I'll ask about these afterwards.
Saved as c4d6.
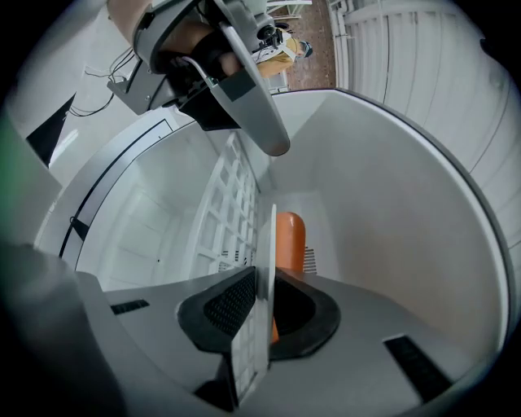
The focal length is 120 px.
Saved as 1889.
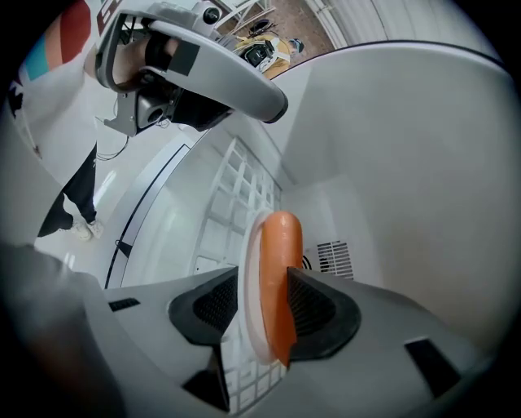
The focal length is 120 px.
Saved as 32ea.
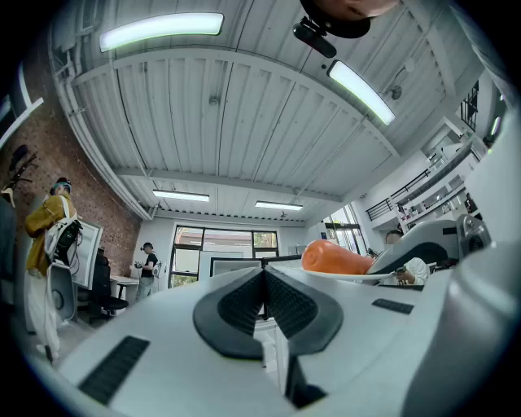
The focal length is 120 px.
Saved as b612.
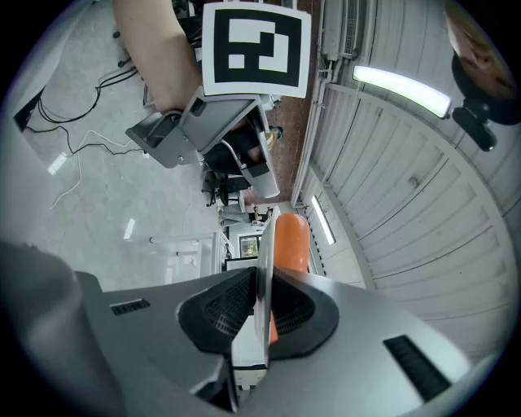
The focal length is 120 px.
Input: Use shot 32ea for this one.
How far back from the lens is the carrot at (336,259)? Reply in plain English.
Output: Maybe 9.4 cm.
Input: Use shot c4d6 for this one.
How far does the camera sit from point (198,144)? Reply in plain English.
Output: Point (198,144) sits about 17.6 cm away.
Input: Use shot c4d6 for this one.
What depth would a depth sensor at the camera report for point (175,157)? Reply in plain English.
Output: The depth is 18.9 cm.
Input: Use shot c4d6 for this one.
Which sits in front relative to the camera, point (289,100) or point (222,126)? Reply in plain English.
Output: That would be point (222,126).
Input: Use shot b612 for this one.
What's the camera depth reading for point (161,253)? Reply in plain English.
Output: Close to 111.2 cm.
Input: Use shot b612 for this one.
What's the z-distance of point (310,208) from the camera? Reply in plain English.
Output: It's roughly 389.8 cm from the lens.
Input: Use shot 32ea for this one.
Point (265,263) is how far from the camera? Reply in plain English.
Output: 91.0 cm or so.
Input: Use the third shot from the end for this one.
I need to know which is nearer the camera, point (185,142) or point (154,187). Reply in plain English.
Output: Point (154,187) is the nearer one.
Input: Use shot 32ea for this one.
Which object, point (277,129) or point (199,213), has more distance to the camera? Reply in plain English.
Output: I think point (199,213).
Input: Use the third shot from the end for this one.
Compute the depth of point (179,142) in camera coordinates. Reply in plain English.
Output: Somewhere near 40.8 cm.
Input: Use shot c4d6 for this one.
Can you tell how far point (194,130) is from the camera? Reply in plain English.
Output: Point (194,130) sits about 15.9 cm away.
